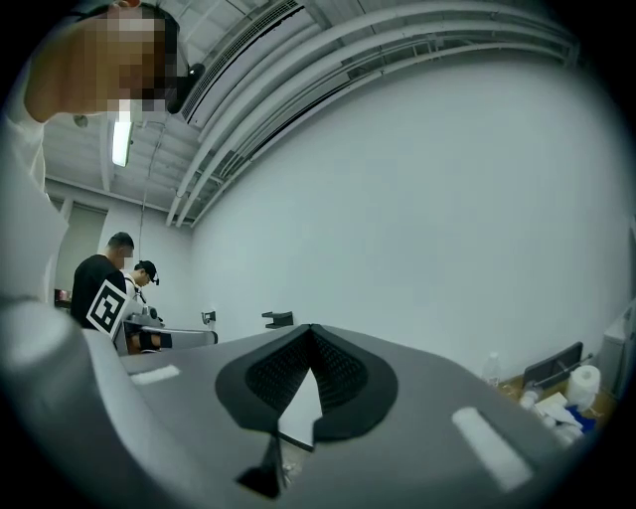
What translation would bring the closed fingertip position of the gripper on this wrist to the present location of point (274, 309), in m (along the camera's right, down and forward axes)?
(-0.253, 0.298, 0.781)

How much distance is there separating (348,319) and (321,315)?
0.141m

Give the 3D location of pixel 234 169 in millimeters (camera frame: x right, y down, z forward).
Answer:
(-920, -940, 1428)

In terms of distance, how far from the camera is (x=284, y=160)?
105.8cm

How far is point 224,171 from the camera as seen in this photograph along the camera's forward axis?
140.2 cm

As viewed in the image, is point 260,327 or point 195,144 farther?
point 195,144

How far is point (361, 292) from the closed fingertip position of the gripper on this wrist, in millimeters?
566

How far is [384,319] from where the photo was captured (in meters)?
0.552

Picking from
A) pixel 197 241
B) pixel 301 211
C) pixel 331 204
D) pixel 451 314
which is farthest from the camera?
pixel 197 241

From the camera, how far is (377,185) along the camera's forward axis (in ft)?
2.120

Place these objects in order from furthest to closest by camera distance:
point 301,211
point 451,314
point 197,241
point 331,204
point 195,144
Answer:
point 197,241 > point 195,144 > point 301,211 > point 331,204 > point 451,314

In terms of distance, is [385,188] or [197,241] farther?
[197,241]

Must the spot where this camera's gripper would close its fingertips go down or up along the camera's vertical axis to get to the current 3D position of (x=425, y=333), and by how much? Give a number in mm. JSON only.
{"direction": "down", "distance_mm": 250}

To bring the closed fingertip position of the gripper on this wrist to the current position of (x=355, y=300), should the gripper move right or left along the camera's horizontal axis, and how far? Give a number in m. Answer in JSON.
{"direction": "right", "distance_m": 0.178}

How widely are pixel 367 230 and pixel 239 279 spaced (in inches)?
40.78

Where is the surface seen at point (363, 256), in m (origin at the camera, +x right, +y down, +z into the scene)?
(0.205, 0.015, 0.642)

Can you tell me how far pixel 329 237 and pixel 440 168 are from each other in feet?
2.006

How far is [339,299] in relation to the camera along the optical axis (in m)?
0.673

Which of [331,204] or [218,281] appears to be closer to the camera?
[331,204]

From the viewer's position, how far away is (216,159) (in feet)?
3.771

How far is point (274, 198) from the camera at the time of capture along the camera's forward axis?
40.83 inches

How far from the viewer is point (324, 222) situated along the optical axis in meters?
0.778

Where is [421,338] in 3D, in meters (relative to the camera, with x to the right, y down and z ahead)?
(0.402, 0.325, 0.459)

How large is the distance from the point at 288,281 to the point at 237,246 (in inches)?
27.68

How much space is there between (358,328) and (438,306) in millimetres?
338

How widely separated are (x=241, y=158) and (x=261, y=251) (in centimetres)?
110.6

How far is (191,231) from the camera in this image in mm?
2232
